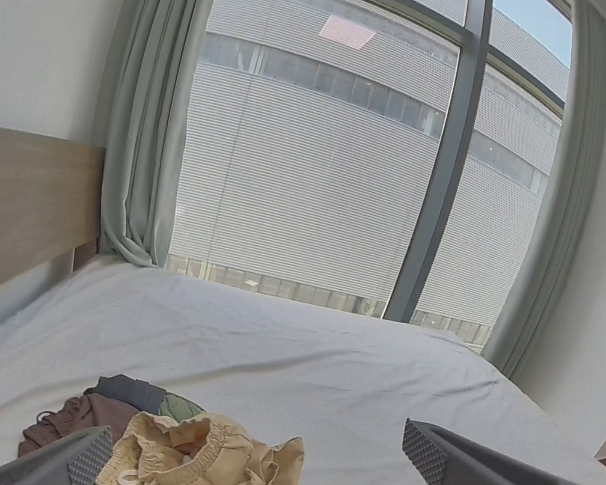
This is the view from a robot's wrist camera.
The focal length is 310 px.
Depth estimate for pixel (293, 61), please. I need it in m. A rough figure will do.
I'd estimate 1.4 m.
Does pixel (110, 67) appear deeper in the image than pixel (312, 479)?
yep
I'm checking: pixel (195, 432) further than 0.2 m from the camera?
yep
Say whether pixel (466, 361) sits closer to the lens than pixel (526, 346) does.
yep
